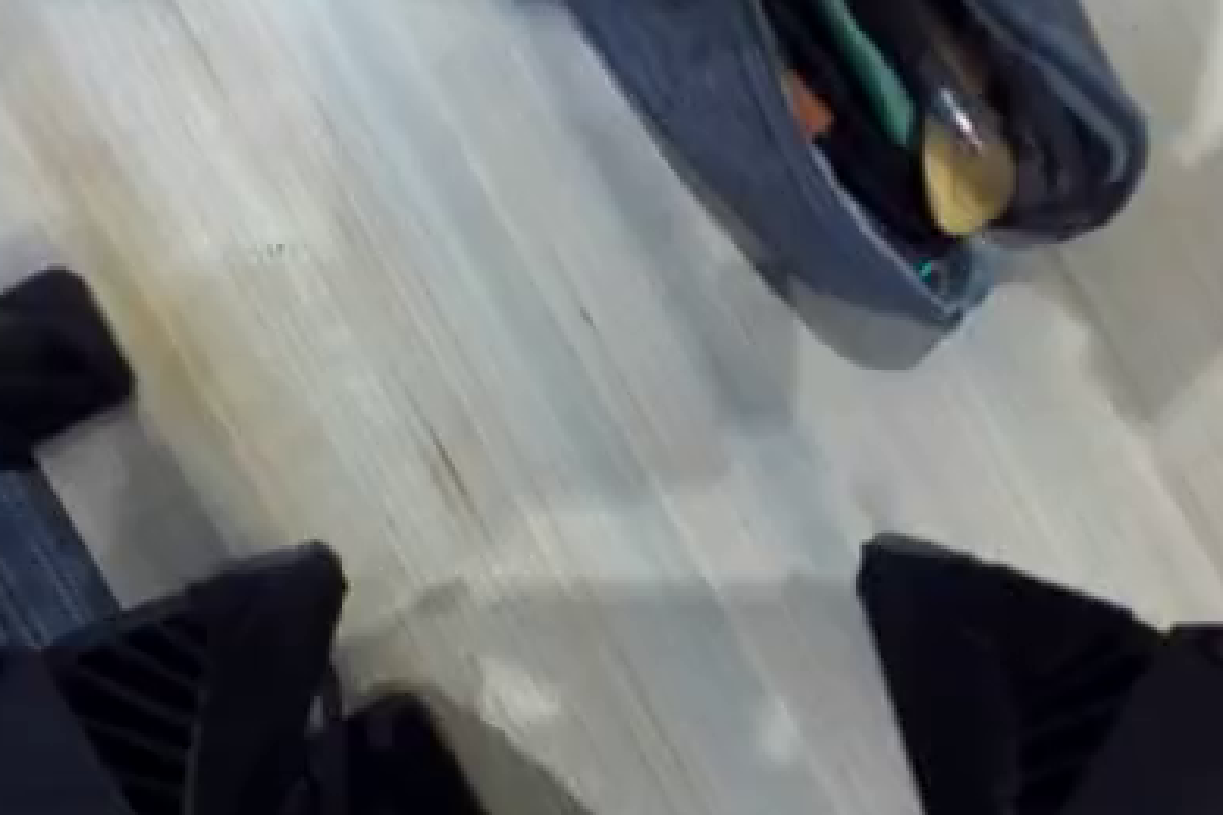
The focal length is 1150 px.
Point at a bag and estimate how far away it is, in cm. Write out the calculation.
Position in the image: (716, 20)
Edges: (660, 136), (1143, 136)
Size in the image = 1143 - 660 = 483 px
Actual size ≈ 13.8 cm
Distance = focal length · actual size / size in the image = 1150 · 13.8 / 483 = 32.9 cm
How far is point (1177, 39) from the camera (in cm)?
36.5
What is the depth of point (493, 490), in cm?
36.8
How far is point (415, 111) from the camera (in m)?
0.36
